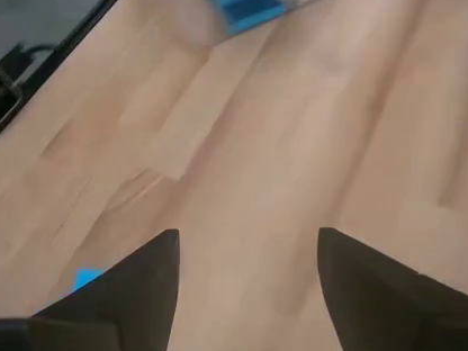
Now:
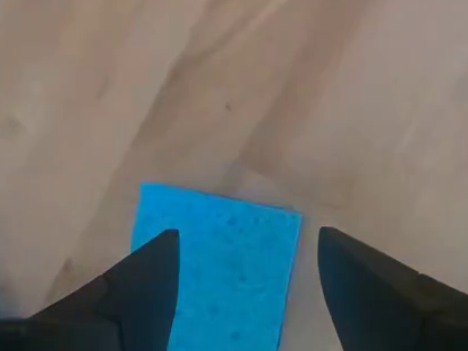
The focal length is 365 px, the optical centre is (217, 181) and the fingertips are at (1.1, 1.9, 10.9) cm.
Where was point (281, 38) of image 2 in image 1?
[153, 201]
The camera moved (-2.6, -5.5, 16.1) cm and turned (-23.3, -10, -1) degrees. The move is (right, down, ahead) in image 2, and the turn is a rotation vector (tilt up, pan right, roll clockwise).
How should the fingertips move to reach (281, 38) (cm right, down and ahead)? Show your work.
Match in image 1: (153, 201)
Lens distortion: small
With the camera's turn undone = (153, 201) rotated by (23.3, 10, 1) degrees = (217, 47)
Parallax in x = 217 - 281 = -64 px
Pixels from centre = 217 - 217 = 0 px
Depth = (focal length * move right - pixels from centre * move ahead) / parallax = (365 * (-2.6) - 0 * 16.1) / (-64) = (-949 - 0) / (-64) = -949 / (-64) = 14.8 cm
Right of the camera = (x - centre x) * depth / focal length = (281 - 217) * 14.8 / 365 = 2.6 cm
Down from the camera = (y - centre y) * depth / focal length = (38 - 181) * 14.8 / 365 = -5.8 cm
From the fingertips = (right, down, depth) - fingertips = (2.6, -5.8, 14.8) - (1.1, 1.9, 10.9) = (1.5, -7.7, 3.9) cm
Between the fingers? no
